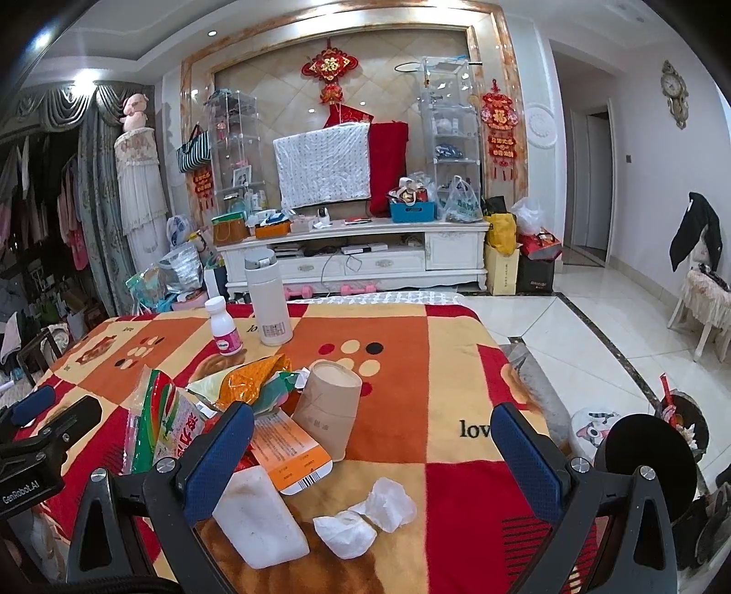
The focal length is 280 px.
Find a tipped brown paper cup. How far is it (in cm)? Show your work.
Location: (329, 407)
Endpoints: (298, 402), (355, 418)
Span in pixels = sqrt((355 - 298)^2 + (418 - 402)^2) = 59 px
Real span: about 6.1 cm
Distance = focal length * real span / span in pixels = 280 * 6.1 / 59 = 28.9 cm
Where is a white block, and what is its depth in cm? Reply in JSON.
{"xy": [261, 521], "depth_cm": 17.2}
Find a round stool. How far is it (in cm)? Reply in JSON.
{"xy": [594, 425], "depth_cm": 58.7}
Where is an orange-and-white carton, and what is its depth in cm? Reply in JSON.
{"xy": [293, 453], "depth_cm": 22.8}
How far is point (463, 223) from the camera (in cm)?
164.4
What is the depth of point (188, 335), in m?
0.575
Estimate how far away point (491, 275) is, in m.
1.779
